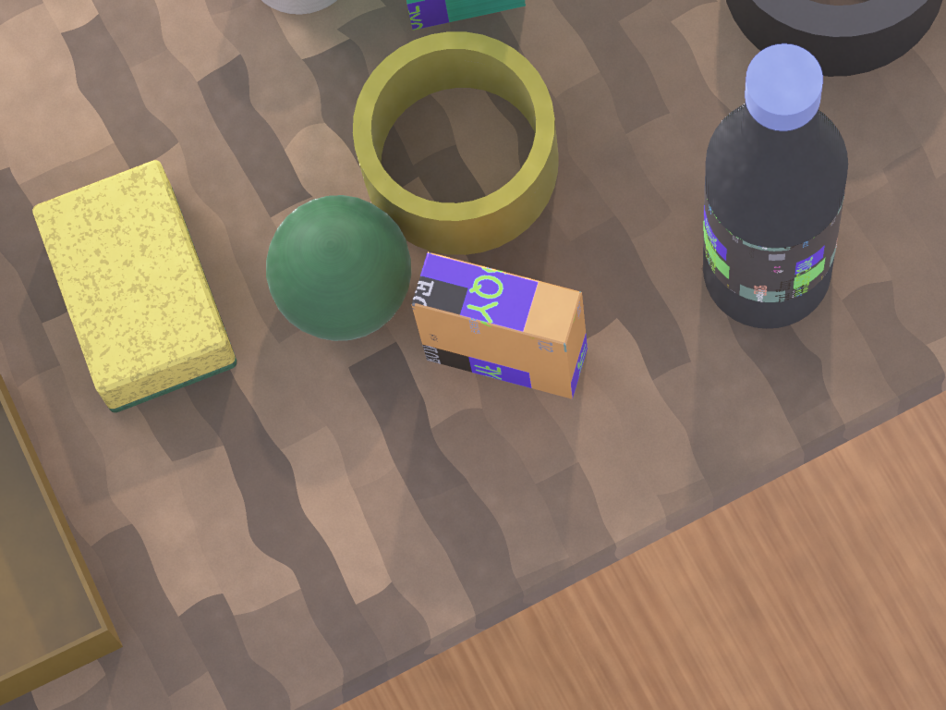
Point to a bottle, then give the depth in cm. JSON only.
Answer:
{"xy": [773, 194], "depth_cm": 123.4}

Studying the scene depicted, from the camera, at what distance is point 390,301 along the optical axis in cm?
135.4

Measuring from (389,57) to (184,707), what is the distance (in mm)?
312

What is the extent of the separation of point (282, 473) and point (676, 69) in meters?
0.269

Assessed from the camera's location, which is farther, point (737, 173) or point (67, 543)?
point (67, 543)

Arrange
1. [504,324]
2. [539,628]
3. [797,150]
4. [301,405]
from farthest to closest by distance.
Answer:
[539,628] > [301,405] > [504,324] > [797,150]

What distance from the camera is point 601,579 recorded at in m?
2.299

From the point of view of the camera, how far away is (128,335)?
1364 mm

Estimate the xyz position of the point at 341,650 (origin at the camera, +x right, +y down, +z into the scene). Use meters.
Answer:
(-0.060, 0.134, 1.353)

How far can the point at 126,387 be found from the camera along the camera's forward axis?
1.365 m

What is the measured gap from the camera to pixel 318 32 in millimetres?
1442

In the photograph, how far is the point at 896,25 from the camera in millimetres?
1375

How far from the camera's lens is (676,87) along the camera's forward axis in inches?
55.97

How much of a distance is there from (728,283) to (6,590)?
1.174 ft

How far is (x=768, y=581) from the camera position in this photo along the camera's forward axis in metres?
2.290

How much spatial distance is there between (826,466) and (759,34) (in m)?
0.947

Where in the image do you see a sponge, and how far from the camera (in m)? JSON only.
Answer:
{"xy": [134, 287], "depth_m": 1.371}

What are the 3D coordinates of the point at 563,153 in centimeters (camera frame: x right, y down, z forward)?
(4.3, -9.6, 141.6)
